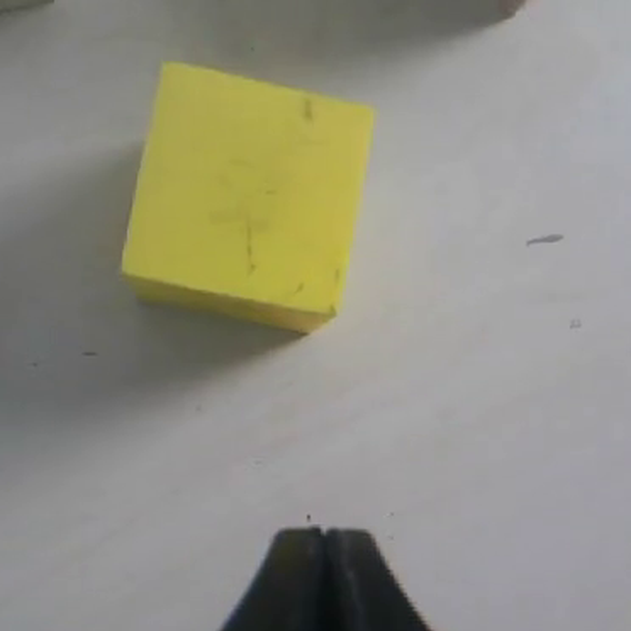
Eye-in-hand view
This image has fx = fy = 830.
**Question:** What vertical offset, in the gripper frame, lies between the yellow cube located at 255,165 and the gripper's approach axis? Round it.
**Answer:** Up: 4 cm.

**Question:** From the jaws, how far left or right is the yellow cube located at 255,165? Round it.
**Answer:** Left: 2 cm.

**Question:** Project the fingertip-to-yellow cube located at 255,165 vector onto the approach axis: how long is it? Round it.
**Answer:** 14 cm.

